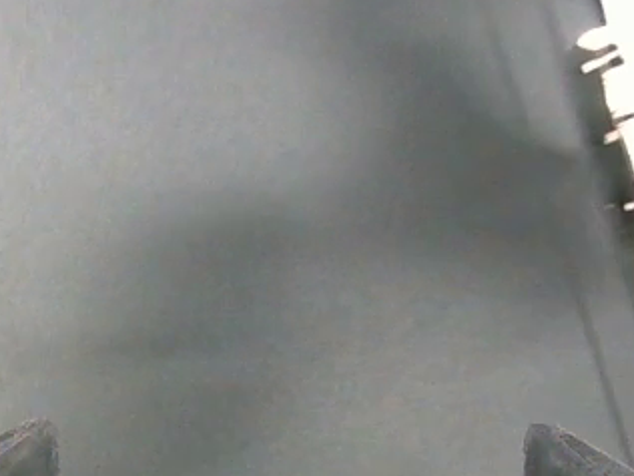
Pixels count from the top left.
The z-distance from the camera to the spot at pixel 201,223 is 24.6 centimetres.
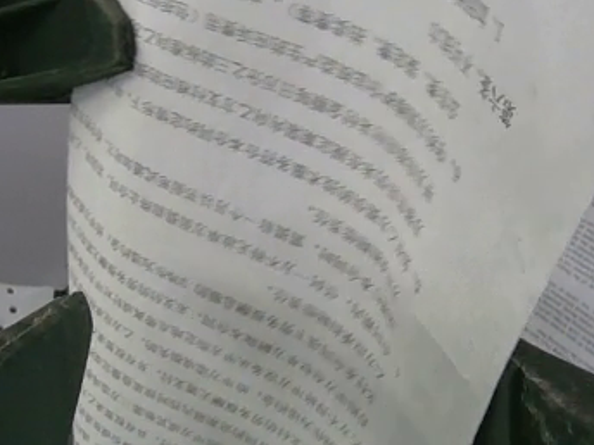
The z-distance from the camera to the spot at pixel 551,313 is 44.6 centimetres.
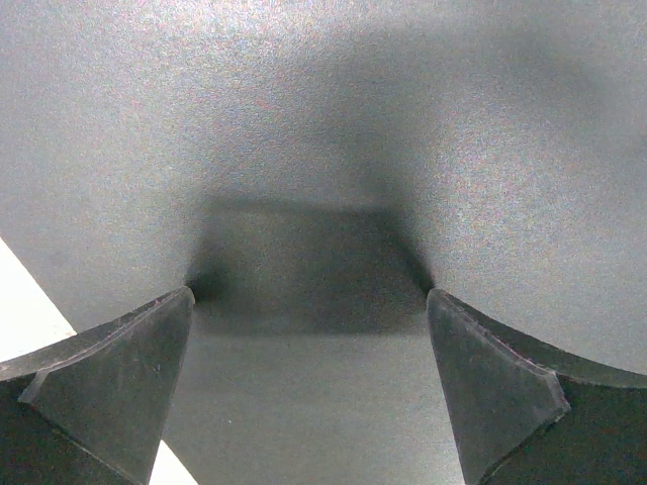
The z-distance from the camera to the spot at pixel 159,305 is 12.3 centimetres.
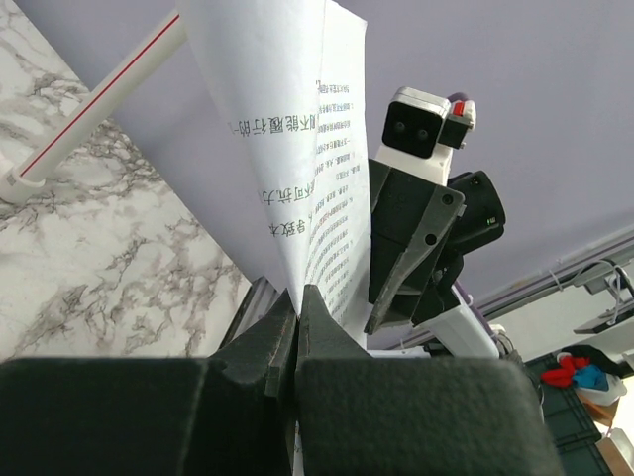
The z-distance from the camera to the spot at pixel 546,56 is 59.6 centimetres.
